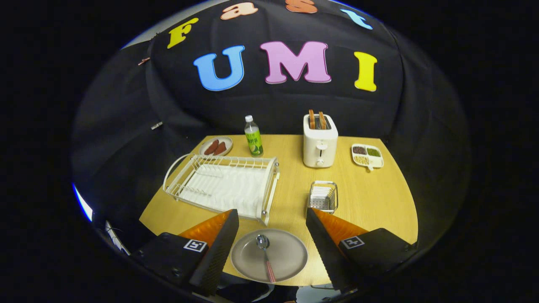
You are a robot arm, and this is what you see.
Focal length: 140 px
Please compute the straight-line distance between the spoon @ (262,241) and the plate @ (287,249).
A) 12 centimeters
B) 4 centimeters
C) 21 centimeters
D) 7 centimeters
Answer: D
Give me the width of the toaster, please.
A) 26 centimeters
B) 12 centimeters
Answer: B
